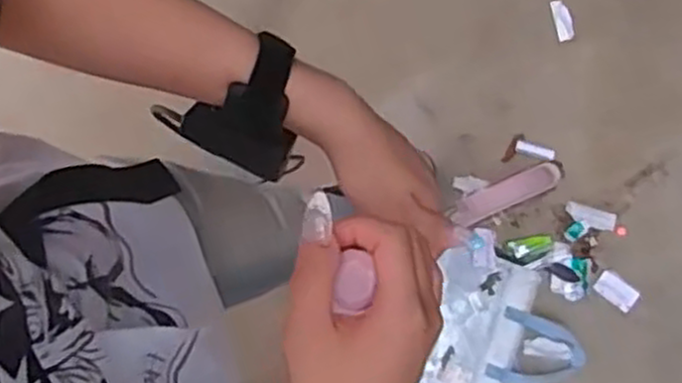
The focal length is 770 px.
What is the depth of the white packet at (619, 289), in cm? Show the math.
Edges: (597, 277), (635, 306)
True size ≈ 7.7 cm
Size in the image = √((635 - 597)² + (306 - 277)²) = 48 px
Distance = focal length × true size / size in the image = 770 × 7.7 / 48 = 123.5 cm
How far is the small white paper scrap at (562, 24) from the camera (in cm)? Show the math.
Edges: (557, 0), (568, 42)
True size ≈ 8.0 cm
Size in the image = √((568 - 557)² + (42 - 0)²) = 43 px
Distance = focal length × true size / size in the image = 770 × 8.0 / 43 = 143.3 cm
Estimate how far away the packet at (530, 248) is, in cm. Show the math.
Edges: (509, 255), (554, 244)
True size ≈ 7.9 cm
Size in the image = √((554 - 509)² + (255 - 244)²) = 46 px
Distance = focal length × true size / size in the image = 770 × 7.9 / 46 = 132.2 cm
